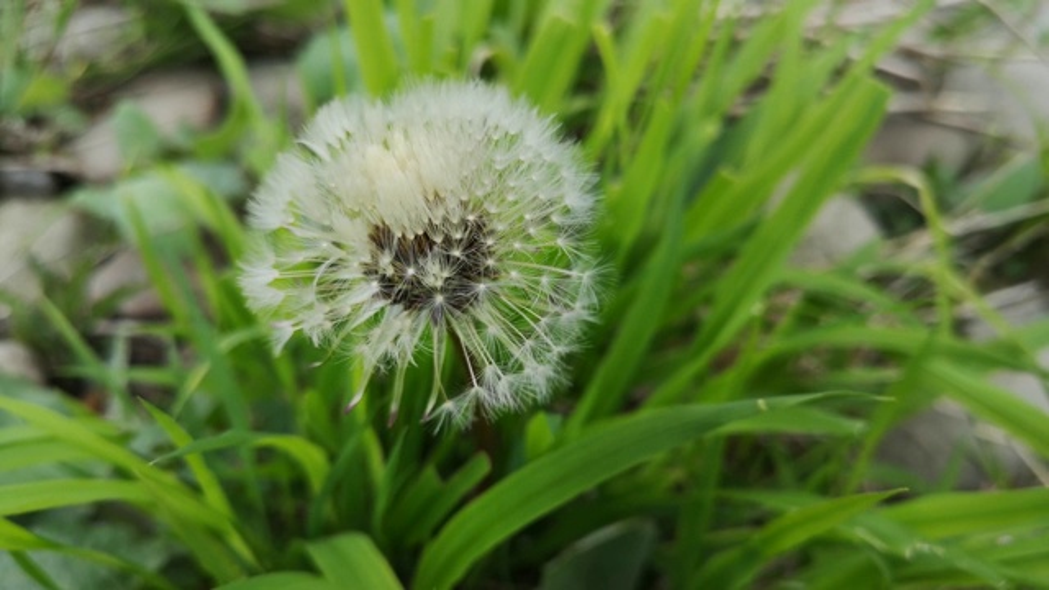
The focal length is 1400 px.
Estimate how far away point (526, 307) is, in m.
0.168
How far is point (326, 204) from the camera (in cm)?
16.6
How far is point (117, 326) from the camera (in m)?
0.258
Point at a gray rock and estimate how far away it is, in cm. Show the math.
Location: (158, 107)
Opposite edges: (74, 159), (217, 77)
Size in the image = sqrt((217 - 74)**2 + (159 - 77)**2) = 165 px
Real size ~ 3.5 cm
Distance = focal length * real size / size in the image = 1400 * 3.5 / 165 = 29.7 cm
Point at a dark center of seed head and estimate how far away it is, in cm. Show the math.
Location: (431, 266)
Opposite edges: (364, 271), (489, 263)
Size in the image = sqrt((489 - 364)**2 + (271 - 263)**2) = 125 px
Real size ~ 1.4 cm
Distance = focal length * real size / size in the image = 1400 * 1.4 / 125 = 15.7 cm
